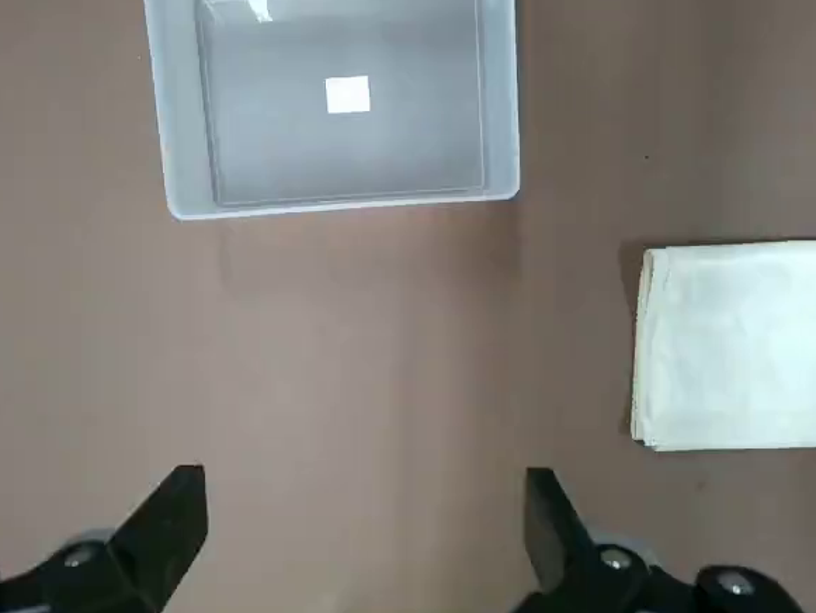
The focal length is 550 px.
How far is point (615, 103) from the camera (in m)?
0.58
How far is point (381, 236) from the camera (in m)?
0.60
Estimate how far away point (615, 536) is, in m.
0.65
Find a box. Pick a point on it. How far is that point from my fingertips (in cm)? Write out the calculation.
Where the fingertips would meet: pixel (369, 475), depth ≈ 15.6 cm
Box: pixel (333, 96), depth ≈ 58.0 cm
Ahead = object depth - fingertip depth = 58.0 - 15.6 = 42.4 cm
Right of the fingertips ≈ -6.1 cm
Down from the fingertips ≈ -26.7 cm
Total distance = √(ahead² + right² + down²) = √(42.4² + (-6.1)² + (-26.7)²) = 50.5 cm
